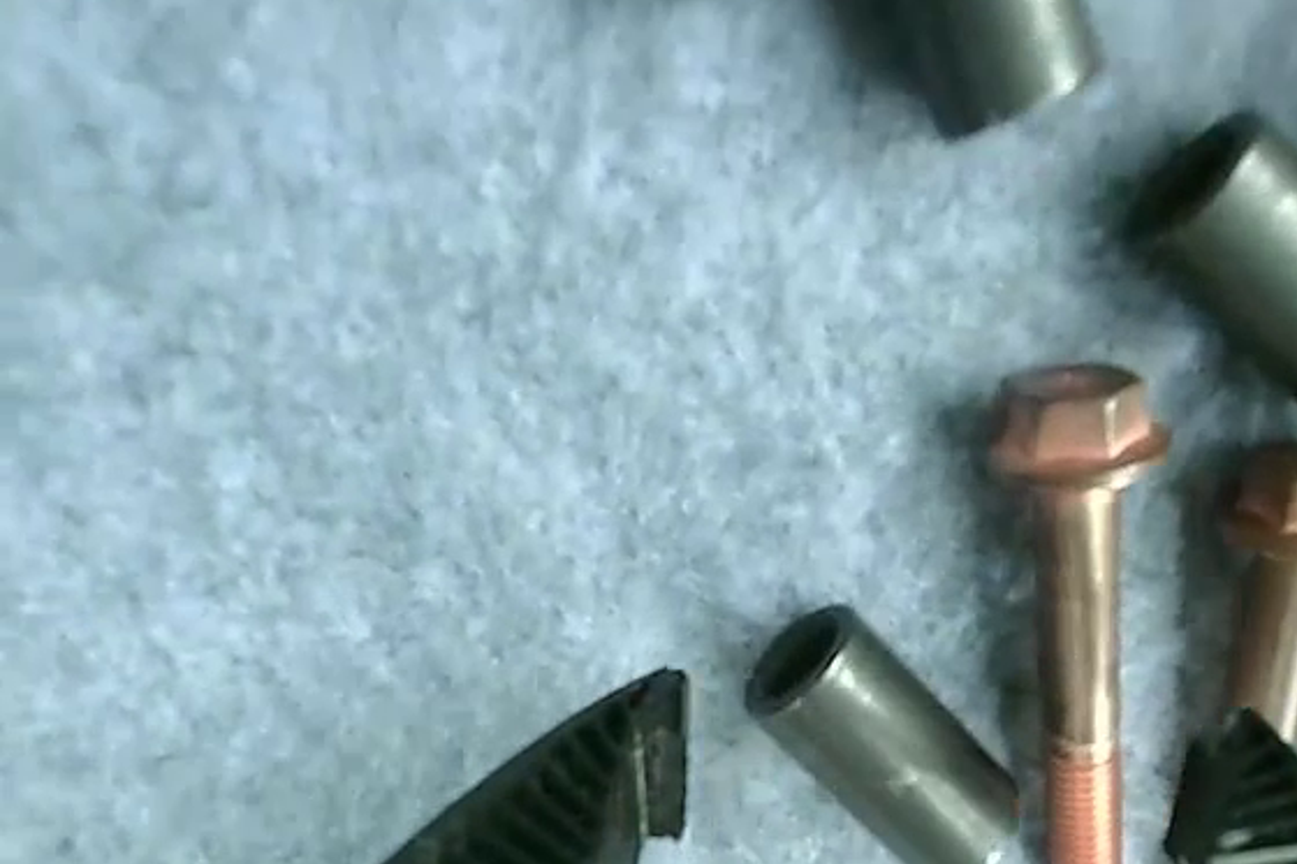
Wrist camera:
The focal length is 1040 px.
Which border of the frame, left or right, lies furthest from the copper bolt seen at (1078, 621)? Left.
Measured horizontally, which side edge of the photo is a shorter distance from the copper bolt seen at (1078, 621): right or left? Right.
